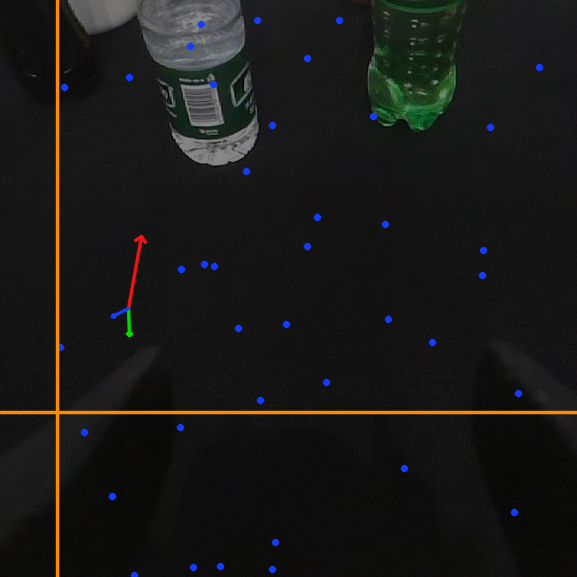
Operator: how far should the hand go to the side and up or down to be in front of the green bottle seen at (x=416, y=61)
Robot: Right 62 mm / up 37 mm.
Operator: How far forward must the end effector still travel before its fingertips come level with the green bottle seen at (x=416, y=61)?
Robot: 285 mm.
